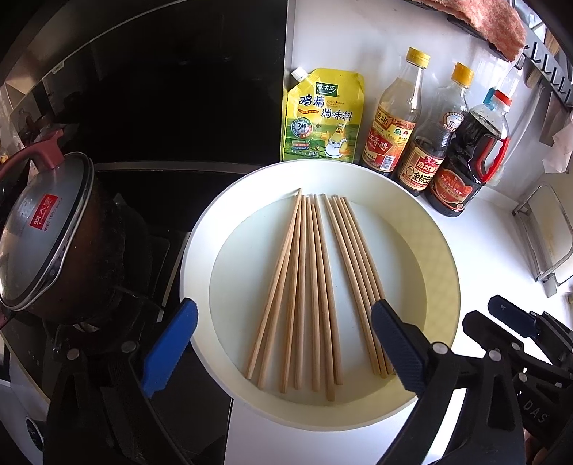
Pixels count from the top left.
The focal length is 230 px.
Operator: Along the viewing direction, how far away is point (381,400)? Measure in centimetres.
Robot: I'd say 15.1 centimetres.
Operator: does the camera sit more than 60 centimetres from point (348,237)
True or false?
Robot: false
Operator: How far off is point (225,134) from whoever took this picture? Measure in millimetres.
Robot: I'd say 306 millimetres.
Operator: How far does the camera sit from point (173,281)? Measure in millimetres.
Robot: 242 millimetres, roughly.
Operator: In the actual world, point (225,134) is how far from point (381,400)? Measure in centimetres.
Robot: Roughly 38.5 centimetres in a straight line.
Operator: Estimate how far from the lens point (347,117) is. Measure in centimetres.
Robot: About 31.8 centimetres.
